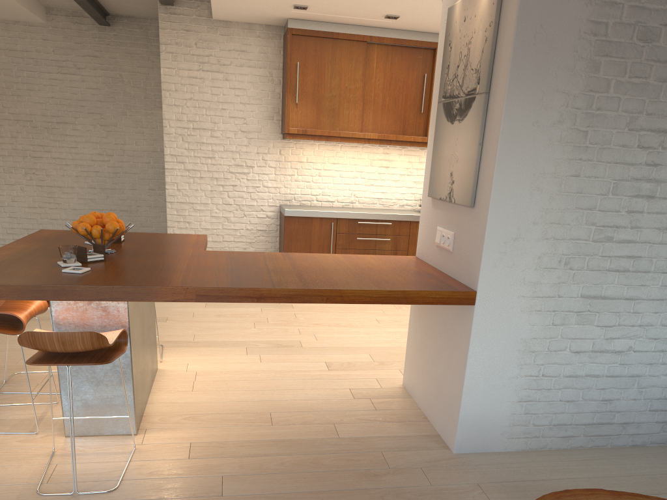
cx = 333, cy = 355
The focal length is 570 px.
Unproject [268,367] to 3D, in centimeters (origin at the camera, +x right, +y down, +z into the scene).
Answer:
(-48, 9, 423)

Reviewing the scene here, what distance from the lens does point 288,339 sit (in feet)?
16.0

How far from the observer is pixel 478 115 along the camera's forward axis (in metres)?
2.75

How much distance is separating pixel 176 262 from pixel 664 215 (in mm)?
2557

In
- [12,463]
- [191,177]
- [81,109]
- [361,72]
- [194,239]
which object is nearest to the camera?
[12,463]

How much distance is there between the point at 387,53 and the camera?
6.15 metres

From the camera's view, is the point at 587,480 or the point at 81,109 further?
the point at 81,109

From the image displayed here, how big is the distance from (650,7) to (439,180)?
1211mm

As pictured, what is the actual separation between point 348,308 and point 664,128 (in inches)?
142

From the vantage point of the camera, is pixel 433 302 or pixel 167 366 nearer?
pixel 433 302

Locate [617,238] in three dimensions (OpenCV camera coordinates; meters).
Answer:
(1.44, -0.59, 2.87)

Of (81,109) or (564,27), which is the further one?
(81,109)

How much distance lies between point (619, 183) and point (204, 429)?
8.29 feet

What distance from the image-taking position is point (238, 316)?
17.9 ft

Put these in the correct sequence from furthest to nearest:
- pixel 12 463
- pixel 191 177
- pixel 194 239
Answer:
pixel 191 177 > pixel 194 239 > pixel 12 463

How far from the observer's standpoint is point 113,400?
10.00 feet

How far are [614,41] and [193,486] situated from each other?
2.80m

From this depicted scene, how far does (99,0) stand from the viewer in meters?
6.58

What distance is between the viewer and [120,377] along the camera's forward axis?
301 centimetres

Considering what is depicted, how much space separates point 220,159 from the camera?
6.58 metres

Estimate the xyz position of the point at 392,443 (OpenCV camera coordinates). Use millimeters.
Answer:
(334, 495, 3220)

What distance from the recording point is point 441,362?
10.8ft

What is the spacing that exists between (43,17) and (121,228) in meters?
5.65
